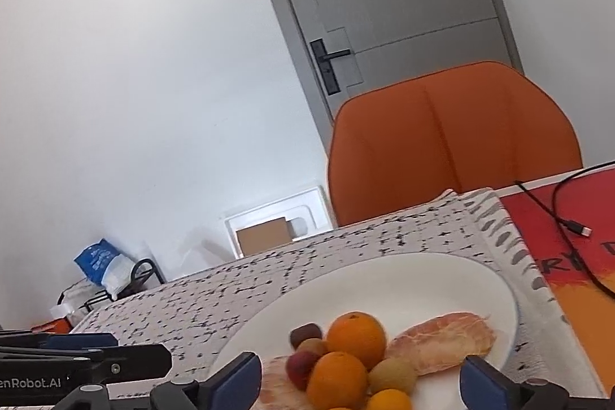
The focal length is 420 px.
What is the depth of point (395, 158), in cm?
77.2
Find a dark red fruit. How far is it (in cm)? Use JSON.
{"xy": [300, 364], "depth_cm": 25.9}
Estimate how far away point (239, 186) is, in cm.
181.3
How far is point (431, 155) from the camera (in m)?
0.789
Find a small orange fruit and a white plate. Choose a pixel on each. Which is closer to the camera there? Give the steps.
Small orange fruit: at (357, 334), depth ≈ 26.3 cm
White plate: at (407, 290), depth ≈ 32.2 cm
Depths: 26.3 < 32.2
Closer: small orange fruit
